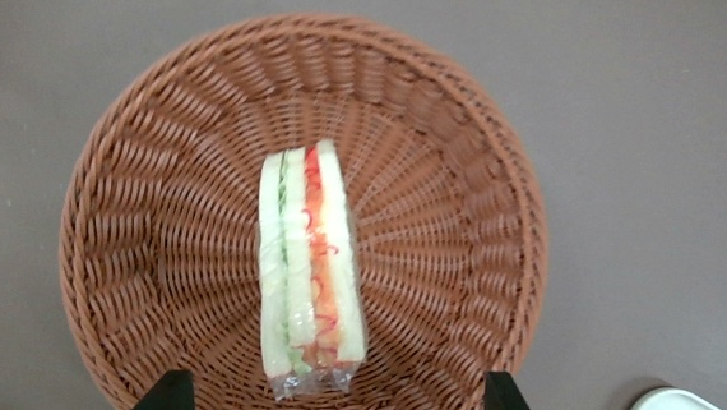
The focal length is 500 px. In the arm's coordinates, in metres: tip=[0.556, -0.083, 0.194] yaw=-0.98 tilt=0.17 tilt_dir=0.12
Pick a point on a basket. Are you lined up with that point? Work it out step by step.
Basket: pixel (160, 220)
Where the gripper would land: (341, 321)
Offset right in the picture: about -0.121 m
Offset up in the picture: about 0.052 m
Picture right, in the arm's axes = (cos(yaw), sin(yaw)) = (cos(-0.98), sin(-0.98)) = (0.557, -0.830)
Picture up, in the arm's axes = (-sin(yaw), cos(yaw)) = (0.830, 0.557)
Move = offset right * picture right + offset up * picture up = -0.121 * (0.557, -0.830) + 0.052 * (0.830, 0.557) = (-0.024, 0.129) m
Target = tip + move = (0.556, -0.083) + (-0.024, 0.129) = (0.532, 0.046) m
Length of the move = sqrt((-0.024)^2 + 0.129^2) = 0.131 m
Lined up (within 0.02 m)? 0.131 >= 0.02, so no
